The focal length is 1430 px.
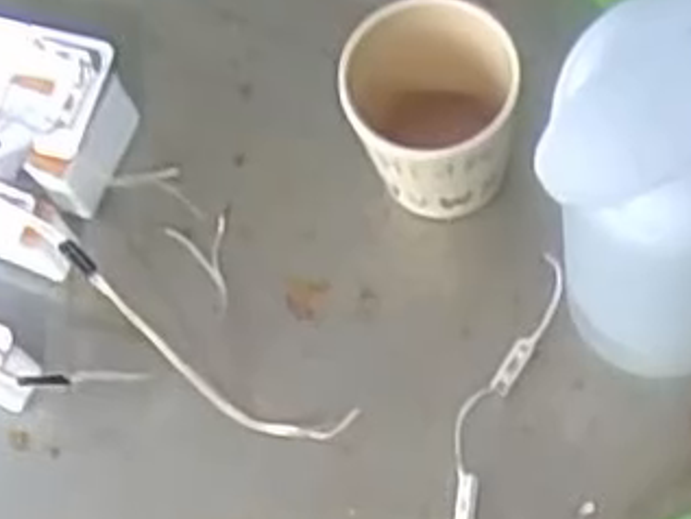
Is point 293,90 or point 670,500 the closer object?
point 670,500

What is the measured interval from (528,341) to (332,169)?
129mm

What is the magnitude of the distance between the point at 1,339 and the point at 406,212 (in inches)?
7.26

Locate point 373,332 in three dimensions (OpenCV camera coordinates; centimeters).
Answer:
(1.3, 3.3, 64.0)

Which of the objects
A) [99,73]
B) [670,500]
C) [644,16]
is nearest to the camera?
[644,16]

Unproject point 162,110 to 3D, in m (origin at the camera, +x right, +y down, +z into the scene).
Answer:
(-0.085, -0.070, 0.691)

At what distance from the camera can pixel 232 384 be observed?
63.8 centimetres

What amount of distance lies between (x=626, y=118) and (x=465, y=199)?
0.564 ft

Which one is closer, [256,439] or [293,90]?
[256,439]

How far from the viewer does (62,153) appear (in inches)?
25.62

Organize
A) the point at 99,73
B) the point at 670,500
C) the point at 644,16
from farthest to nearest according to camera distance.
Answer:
the point at 99,73 → the point at 670,500 → the point at 644,16

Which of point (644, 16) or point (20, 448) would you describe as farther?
point (20, 448)

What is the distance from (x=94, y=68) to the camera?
0.657 m

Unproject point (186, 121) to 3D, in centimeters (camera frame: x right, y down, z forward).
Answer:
(-7.4, -6.5, 69.0)

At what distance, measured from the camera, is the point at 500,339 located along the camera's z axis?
62.6 centimetres

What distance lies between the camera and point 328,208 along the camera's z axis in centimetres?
66.9

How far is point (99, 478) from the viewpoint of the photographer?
63.0 cm

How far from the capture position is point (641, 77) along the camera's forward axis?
45.9cm

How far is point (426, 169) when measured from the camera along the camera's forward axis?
1.947ft

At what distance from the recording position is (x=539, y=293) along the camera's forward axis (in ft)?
2.059

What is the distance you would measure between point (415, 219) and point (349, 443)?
109mm

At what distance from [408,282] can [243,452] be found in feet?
0.346

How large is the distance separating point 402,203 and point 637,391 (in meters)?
0.136
